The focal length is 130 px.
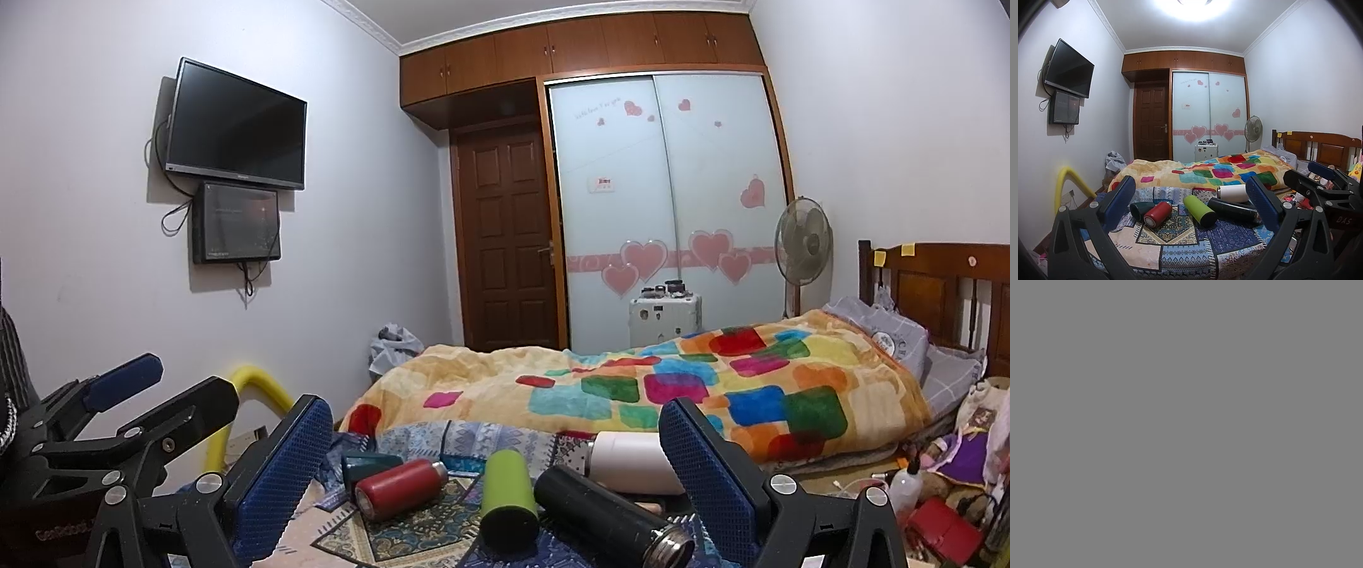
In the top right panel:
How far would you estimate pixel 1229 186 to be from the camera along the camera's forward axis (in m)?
0.527

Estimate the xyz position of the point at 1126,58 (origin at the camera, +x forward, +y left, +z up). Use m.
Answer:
(2.139, 1.341, 1.666)

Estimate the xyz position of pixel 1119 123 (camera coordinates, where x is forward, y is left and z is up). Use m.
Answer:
(2.292, 1.386, 0.304)

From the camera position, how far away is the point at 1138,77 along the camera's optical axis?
2539 millimetres

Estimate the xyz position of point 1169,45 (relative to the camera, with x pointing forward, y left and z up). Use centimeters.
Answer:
(215.7, 42.3, 185.8)

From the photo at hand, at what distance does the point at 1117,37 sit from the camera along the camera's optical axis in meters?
1.555

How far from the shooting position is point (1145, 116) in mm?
2893

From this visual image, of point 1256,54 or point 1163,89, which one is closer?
point 1256,54

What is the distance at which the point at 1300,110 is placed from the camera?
113.9 centimetres

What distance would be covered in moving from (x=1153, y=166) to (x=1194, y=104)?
162.0cm

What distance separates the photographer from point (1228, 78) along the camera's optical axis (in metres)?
2.384

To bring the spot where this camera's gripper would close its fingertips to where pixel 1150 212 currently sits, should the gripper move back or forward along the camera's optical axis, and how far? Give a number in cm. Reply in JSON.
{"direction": "forward", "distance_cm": 24.1}

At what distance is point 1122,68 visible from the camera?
2152 millimetres

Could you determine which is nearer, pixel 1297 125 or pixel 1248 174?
pixel 1248 174

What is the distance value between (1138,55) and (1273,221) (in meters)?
2.970

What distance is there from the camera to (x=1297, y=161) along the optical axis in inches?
43.41

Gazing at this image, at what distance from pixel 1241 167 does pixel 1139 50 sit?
276.4cm

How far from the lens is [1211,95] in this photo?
2383mm

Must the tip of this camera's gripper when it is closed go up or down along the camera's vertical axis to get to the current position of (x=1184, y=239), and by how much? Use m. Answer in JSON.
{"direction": "down", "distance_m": 0.264}

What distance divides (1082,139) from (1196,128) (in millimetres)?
1859

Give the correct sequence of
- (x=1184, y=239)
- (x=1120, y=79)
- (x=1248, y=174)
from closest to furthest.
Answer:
(x=1184, y=239) < (x=1248, y=174) < (x=1120, y=79)

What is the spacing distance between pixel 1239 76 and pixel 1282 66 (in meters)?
1.171

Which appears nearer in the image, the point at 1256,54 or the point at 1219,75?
the point at 1256,54

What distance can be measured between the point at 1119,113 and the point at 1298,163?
114.95 inches

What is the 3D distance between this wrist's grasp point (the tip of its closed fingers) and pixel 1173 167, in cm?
107.9

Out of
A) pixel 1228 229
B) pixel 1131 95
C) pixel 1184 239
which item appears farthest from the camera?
pixel 1131 95

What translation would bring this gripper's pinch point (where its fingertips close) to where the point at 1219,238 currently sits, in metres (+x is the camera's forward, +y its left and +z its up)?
(0.175, -0.083, -0.260)
